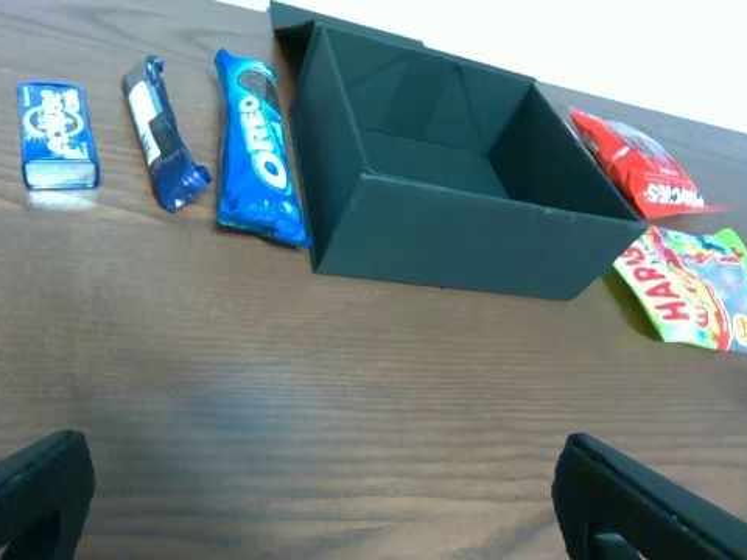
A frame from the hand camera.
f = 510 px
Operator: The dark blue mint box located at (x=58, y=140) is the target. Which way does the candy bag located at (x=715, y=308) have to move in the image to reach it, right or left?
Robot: Left
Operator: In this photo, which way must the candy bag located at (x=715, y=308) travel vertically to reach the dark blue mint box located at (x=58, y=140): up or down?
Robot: Up
